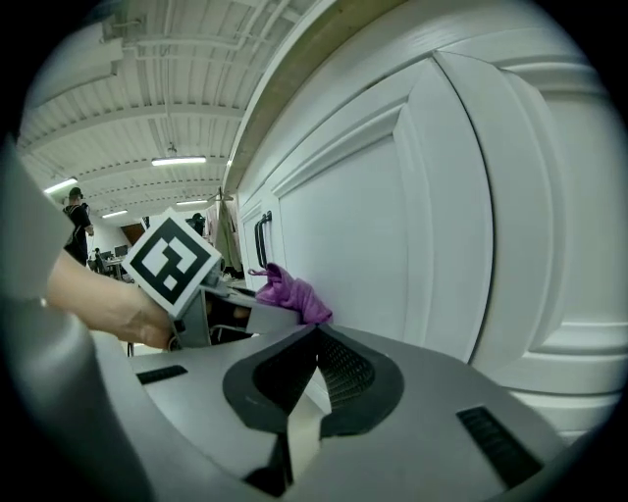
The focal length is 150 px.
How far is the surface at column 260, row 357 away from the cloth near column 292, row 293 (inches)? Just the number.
4.2
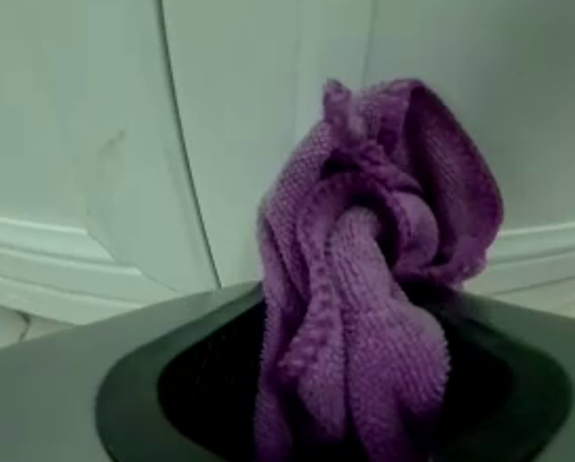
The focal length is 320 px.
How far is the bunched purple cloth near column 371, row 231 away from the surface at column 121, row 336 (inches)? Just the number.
2.7
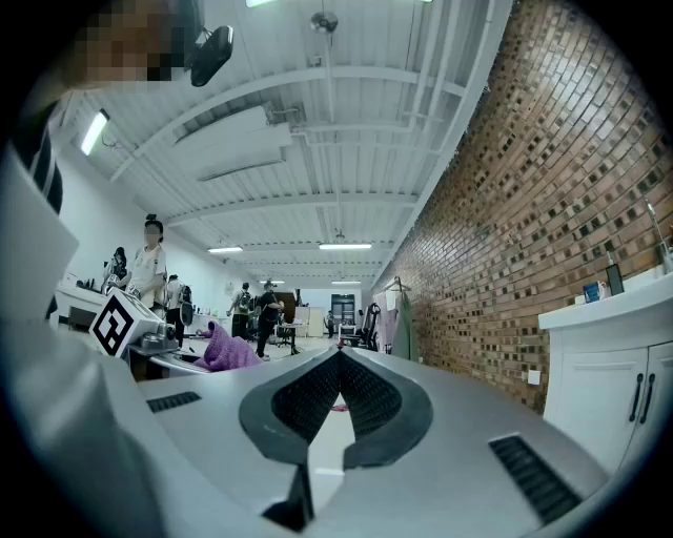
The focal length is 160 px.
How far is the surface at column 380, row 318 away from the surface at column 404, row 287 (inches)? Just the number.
33.4
